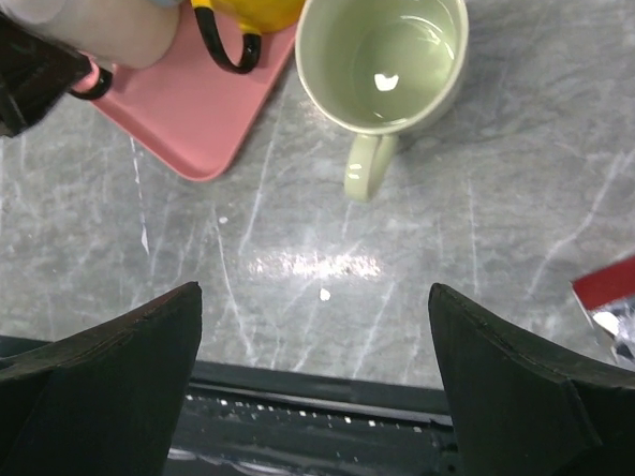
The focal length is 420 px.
Let me know the depth of the spot at pixel (284,65).
Options: 527 millimeters | 317 millimeters
Answer:
317 millimeters
Which one's further back, the spot at pixel (246,87) or the spot at pixel (105,336)?
Options: the spot at pixel (246,87) | the spot at pixel (105,336)
Answer:
the spot at pixel (246,87)
what is distance of the spot at pixel (387,338) to the camera
Options: 331 millimeters | 714 millimeters
Answer:
331 millimeters
What's the spatial distance between the spot at pixel (575,339) and the spot at pixel (246,87)?
Options: 580 millimeters | 302 millimeters | 1111 millimeters
Answer:
302 millimeters
Give the depth of the spot at pixel (264,461) relative to the camera.
Options: 264 millimeters | 871 millimeters | 393 millimeters | 585 millimeters
Answer:
393 millimeters
